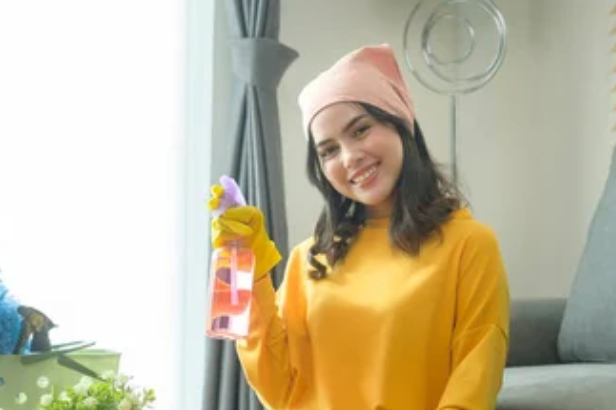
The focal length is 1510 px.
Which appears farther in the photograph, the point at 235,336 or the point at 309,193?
the point at 309,193

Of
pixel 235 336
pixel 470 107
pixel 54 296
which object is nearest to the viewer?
pixel 235 336

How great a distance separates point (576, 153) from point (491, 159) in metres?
0.26

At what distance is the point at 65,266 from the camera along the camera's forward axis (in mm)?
3523

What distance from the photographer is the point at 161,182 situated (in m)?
3.72

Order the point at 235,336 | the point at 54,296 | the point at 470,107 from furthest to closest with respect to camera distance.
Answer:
the point at 470,107
the point at 54,296
the point at 235,336

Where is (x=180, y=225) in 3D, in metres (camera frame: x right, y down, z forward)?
(-0.31, 0.05, 3.74)

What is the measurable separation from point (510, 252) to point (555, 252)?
0.14 metres

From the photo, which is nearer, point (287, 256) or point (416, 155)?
point (416, 155)

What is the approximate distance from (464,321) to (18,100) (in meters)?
1.47

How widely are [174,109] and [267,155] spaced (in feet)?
0.86

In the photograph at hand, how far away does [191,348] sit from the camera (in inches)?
149

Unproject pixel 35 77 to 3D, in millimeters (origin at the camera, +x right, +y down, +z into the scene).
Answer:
(-625, -293, 3510)

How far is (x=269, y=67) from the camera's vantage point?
3741 mm

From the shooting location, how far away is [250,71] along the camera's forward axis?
372cm

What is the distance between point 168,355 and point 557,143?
1310 millimetres

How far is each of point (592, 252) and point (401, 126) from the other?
0.81 metres

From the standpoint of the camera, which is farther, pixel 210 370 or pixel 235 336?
pixel 210 370

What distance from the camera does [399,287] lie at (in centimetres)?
245

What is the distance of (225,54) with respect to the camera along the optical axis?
3.87 meters

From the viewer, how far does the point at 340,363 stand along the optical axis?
2453mm

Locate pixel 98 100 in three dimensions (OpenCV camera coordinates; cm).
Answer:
(-50, -25, 362)

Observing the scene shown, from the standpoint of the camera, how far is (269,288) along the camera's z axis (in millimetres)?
2517
